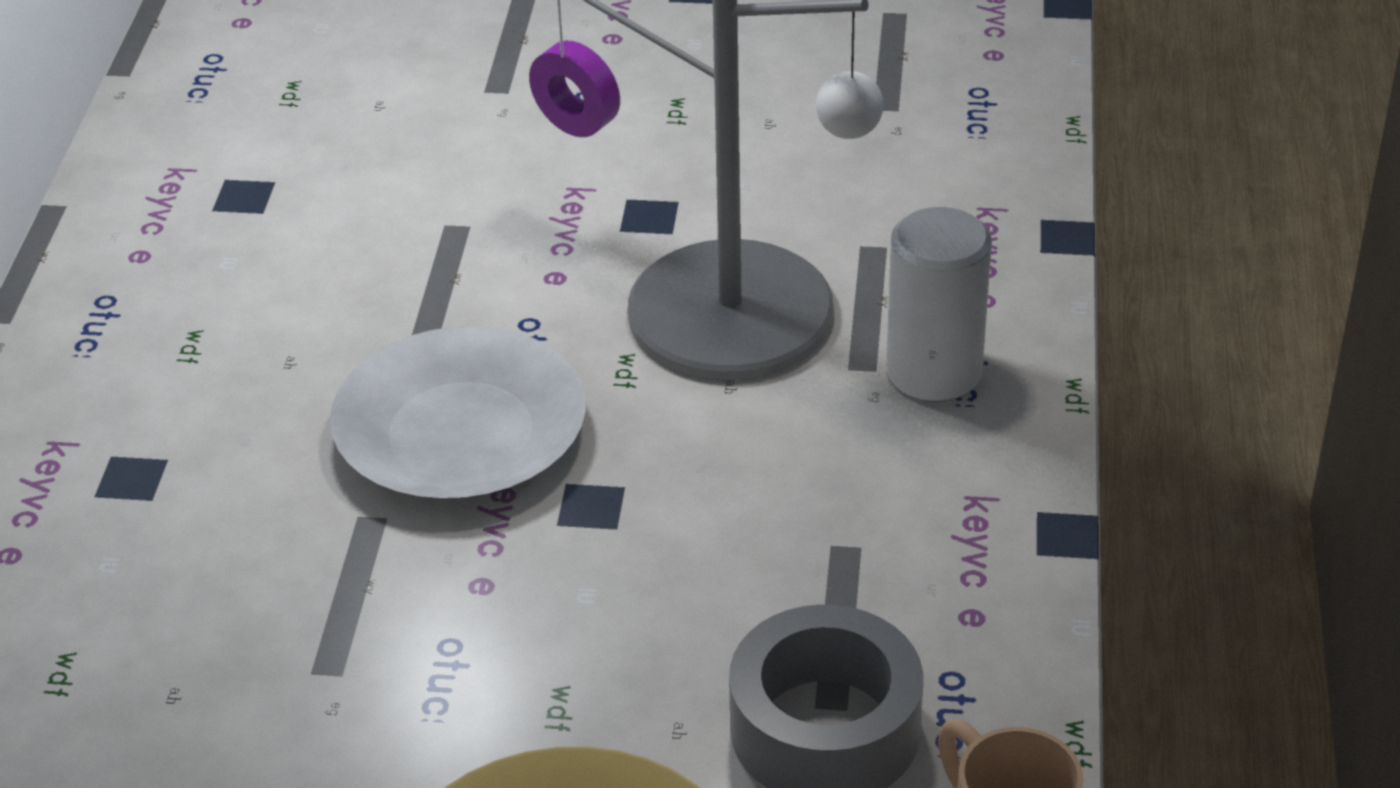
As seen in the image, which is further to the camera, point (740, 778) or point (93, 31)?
point (93, 31)

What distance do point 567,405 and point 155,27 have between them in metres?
0.61

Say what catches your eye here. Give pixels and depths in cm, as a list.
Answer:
- ball (849, 105): 157.3 cm

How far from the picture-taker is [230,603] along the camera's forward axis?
1.58 m

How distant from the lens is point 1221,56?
3.62 m

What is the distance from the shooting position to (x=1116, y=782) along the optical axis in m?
2.63

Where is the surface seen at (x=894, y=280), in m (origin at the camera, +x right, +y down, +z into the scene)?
(0.128, -0.075, 1.661)

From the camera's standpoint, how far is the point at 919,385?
1.70 meters

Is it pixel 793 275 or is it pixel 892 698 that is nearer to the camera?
pixel 892 698

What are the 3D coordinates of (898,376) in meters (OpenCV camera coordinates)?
(0.135, -0.012, 1.707)

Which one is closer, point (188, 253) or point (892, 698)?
point (892, 698)

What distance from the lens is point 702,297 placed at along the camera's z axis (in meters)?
1.78

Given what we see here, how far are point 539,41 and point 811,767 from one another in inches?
32.03

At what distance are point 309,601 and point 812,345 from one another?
396 mm

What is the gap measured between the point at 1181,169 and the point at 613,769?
2154 mm

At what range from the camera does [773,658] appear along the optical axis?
4.883 feet

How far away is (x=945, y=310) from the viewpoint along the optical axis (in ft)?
5.42

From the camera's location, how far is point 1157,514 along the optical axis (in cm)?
292.8
